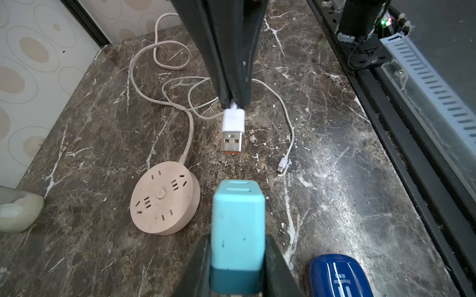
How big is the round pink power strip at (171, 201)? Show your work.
Real span ≈ 10.4 cm
Endpoints: (136, 184), (194, 213)
Span in the image = √((194 − 136)² + (213 − 184)²) = 65 px
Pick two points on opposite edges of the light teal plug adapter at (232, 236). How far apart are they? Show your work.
Real span ≈ 2.6 cm
Endpoints: (211, 236), (264, 238)
Span in the image = √((264 − 211)² + (238 − 236)²) = 53 px
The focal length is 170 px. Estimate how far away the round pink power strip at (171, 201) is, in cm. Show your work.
Distance = focal length × real span / span in the image = 170 × 10.4 / 65 = 27.2 cm
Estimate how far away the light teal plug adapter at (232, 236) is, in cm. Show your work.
Distance = focal length × real span / span in the image = 170 × 2.6 / 53 = 8.3 cm
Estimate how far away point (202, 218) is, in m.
0.25
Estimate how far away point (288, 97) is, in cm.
32.4
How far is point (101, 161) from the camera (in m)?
0.34
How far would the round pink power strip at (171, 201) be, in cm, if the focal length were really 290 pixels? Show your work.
Distance = focal length × real span / span in the image = 290 × 10.4 / 65 = 46.4 cm
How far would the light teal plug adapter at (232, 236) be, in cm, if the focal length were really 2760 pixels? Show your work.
Distance = focal length × real span / span in the image = 2760 × 2.6 / 53 = 135.4 cm
